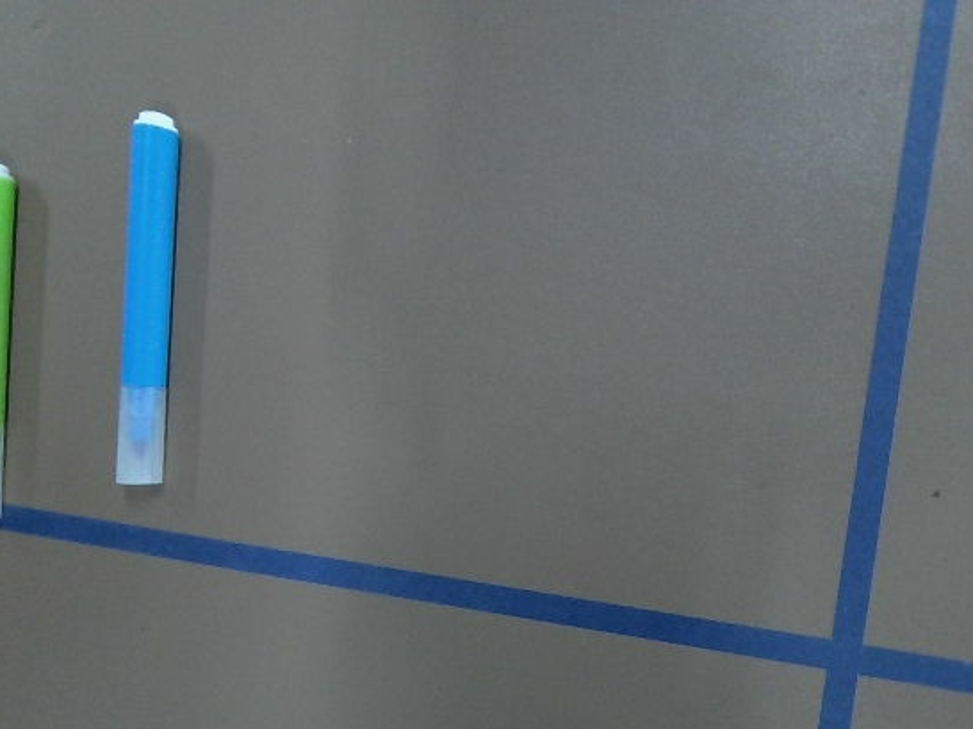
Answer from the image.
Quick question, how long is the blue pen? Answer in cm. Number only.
13.4

